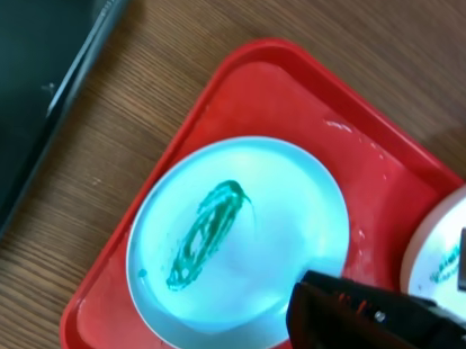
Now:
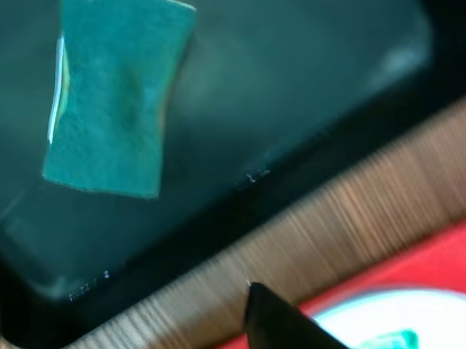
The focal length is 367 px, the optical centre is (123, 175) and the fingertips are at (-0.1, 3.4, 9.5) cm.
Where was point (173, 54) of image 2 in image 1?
out of view
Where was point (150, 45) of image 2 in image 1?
out of view
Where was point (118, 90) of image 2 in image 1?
out of view
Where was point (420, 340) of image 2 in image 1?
[238, 183]
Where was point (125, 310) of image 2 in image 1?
[0, 254]
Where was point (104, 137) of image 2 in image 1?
out of view
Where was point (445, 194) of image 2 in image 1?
[190, 70]
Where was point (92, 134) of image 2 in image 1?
out of view
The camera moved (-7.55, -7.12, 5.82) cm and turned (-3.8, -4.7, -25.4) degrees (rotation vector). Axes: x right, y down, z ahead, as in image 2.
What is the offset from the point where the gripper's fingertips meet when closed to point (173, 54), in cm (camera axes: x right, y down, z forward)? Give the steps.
Match in image 1: out of view, so can't triangulate
Depth by eye ≈ 15.7 cm
Right of the camera = (x - centre x) × depth / focal length = (173 - 123) × 15.7 / 367 = 2.1 cm
Down from the camera = (y - centre y) × depth / focal length = (54 - 175) × 15.7 / 367 = -5.2 cm
Offset = (right, down, depth) - fingertips = (2.1, -5.2, 15.7) - (-0.1, 3.4, 9.5) = (2.2, -8.6, 6.2) cm
Would the fingertips close on that exact spot? no
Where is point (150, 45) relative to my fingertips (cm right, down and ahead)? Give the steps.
Match in image 1: out of view, so can't triangulate
Depth by eye ≈ 15.5 cm
Right of the camera = (x - centre x) × depth / focal length = (150 - 123) × 15.5 / 367 = 1.1 cm
Down from the camera = (y - centre y) × depth / focal length = (45 - 175) × 15.5 / 367 = -5.5 cm
Offset = (right, down, depth) - fingertips = (1.1, -5.5, 15.5) - (-0.1, 3.4, 9.5) = (1.2, -8.9, 6.0) cm
Would the fingertips close on that exact spot? no
